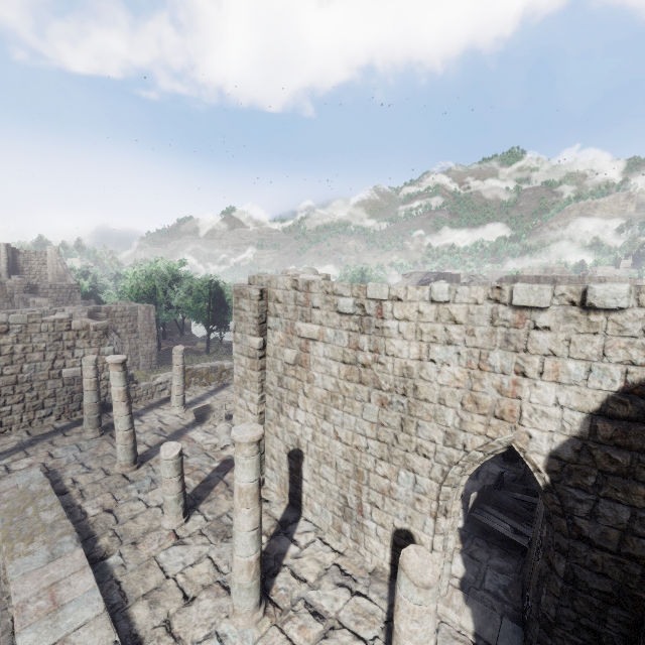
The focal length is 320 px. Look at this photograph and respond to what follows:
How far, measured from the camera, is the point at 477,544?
28.2 feet

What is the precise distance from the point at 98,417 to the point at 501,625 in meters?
14.6

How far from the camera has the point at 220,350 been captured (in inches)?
1455

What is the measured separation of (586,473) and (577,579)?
5.93 feet

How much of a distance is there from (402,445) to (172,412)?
41.7 ft

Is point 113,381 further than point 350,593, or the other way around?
point 113,381

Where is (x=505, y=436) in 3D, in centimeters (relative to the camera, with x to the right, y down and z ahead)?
(329, 205, 579)

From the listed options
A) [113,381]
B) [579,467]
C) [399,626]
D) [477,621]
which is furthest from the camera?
[113,381]

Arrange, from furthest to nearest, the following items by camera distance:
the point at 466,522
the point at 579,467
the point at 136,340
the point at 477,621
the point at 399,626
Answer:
the point at 136,340 → the point at 466,522 → the point at 477,621 → the point at 579,467 → the point at 399,626

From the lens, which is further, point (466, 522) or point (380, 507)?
point (466, 522)

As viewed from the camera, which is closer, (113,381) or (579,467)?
(579,467)

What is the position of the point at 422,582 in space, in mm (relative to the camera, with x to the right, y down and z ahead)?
(1208, 3126, 3885)

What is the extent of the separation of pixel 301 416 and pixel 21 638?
257 inches

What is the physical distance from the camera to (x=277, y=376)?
31.8 ft

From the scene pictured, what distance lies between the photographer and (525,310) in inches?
217

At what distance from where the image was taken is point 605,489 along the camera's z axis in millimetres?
4957

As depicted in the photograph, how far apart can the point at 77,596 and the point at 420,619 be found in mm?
6905

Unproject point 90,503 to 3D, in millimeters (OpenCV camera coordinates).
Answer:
(-6792, 5289, 9430)

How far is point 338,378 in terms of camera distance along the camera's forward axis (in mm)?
8250

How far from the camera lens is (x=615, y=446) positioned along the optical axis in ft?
15.9

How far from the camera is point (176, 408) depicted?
1591 cm

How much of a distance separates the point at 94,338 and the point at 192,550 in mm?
11382

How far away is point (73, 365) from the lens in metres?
14.6
